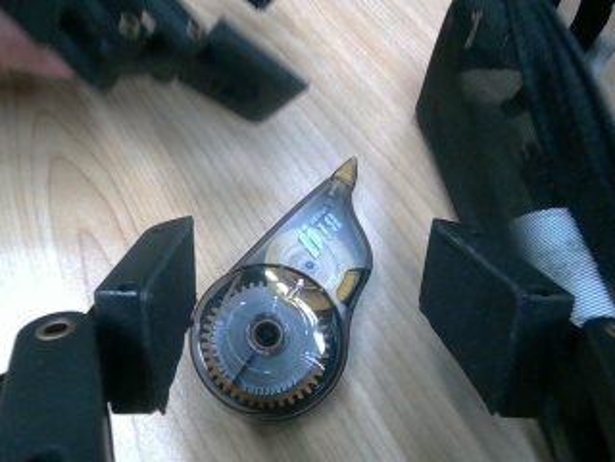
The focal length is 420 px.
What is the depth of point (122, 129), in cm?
18.4
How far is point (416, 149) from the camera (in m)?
0.188
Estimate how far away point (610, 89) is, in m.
0.213
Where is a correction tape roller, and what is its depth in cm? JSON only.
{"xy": [275, 308], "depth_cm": 12.7}
